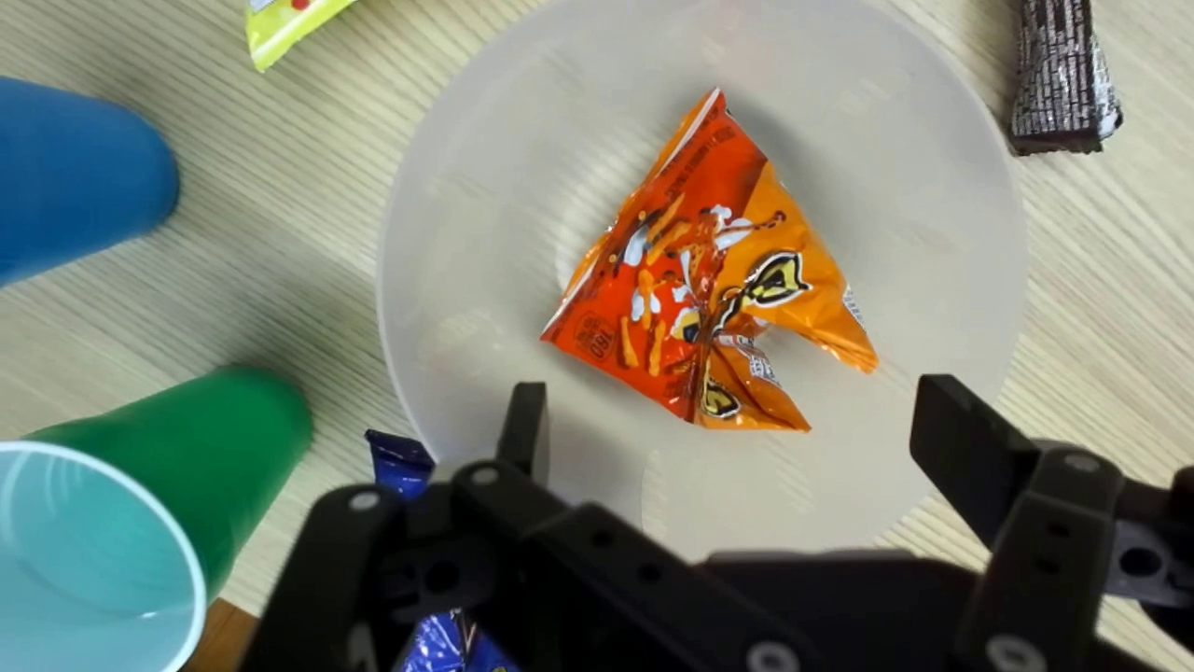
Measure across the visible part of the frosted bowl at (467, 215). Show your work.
Actual span ≈ 19.8 cm
Edges: (378, 280), (1026, 280)
Apparent span = 1026 - 378 = 648 px
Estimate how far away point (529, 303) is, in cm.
29.4
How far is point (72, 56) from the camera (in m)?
0.277
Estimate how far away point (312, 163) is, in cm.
28.7
